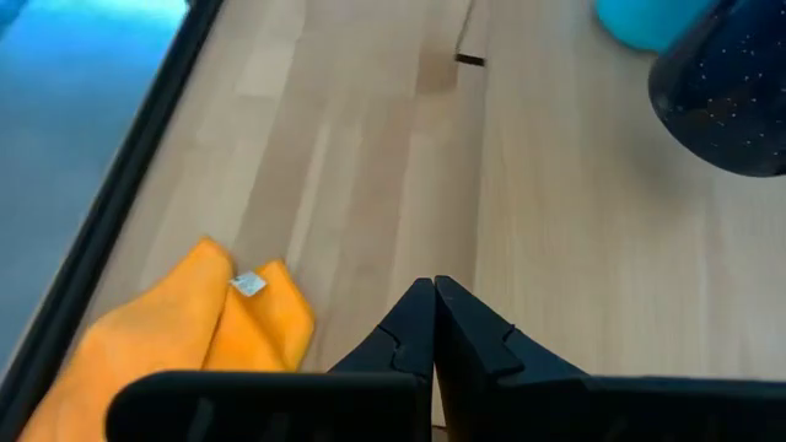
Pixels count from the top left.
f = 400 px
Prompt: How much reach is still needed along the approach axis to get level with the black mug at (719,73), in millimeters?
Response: 95 mm ahead.

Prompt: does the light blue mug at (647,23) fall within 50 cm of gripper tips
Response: yes

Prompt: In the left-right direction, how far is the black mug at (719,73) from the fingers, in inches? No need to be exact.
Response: 5 in to the right, approximately.

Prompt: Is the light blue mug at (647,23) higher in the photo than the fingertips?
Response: Yes.

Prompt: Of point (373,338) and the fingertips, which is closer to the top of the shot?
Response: The fingertips are closer to the top edge than point (373,338).

